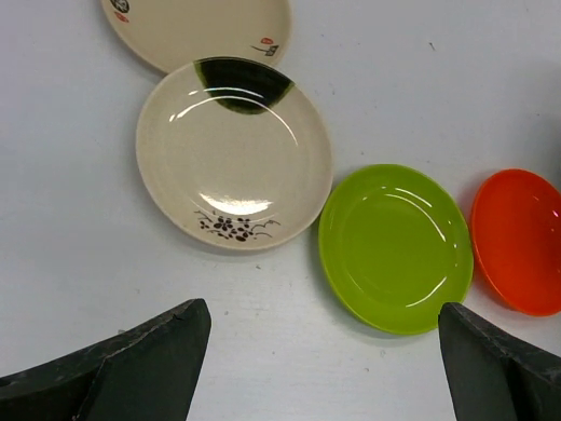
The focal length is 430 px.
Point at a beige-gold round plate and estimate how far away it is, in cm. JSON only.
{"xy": [170, 32], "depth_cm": 34.4}
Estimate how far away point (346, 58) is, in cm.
40.6
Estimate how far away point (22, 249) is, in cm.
27.9
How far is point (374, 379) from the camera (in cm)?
35.0
